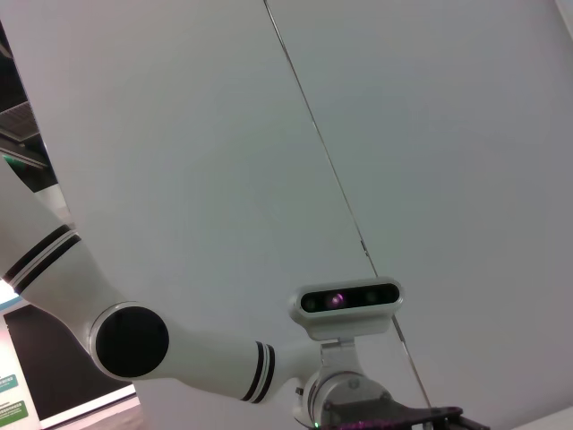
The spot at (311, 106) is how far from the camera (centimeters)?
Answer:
79.5 cm.
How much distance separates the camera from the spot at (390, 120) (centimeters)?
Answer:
79.1 cm.
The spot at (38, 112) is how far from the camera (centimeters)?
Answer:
The camera is 80.4 cm from the spot at (38, 112).
